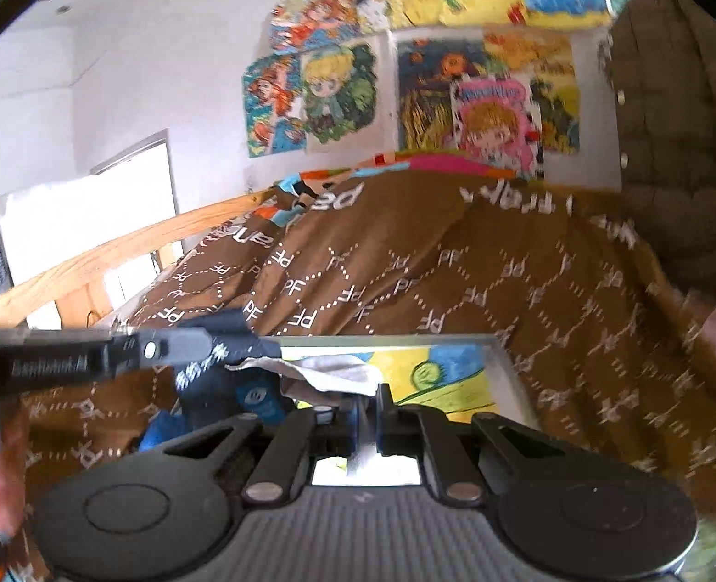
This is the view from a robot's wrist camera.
<question>Does the colourful picture tray at (453, 373) appear deeper in the image than the dark navy sock at (232, 382)? Yes or no?</question>
<answer>Yes</answer>
<question>What is the depth value of the wooden bed rail at (109, 258), in inches?</question>
<answer>20.6 inches</answer>
<question>From this vantage point, how far off is the point at (571, 268), in inches?</question>
<answer>16.1 inches</answer>
<question>Looking at this photo, what's the depth of the point at (178, 247), in inches?</question>
<answer>27.8 inches</answer>
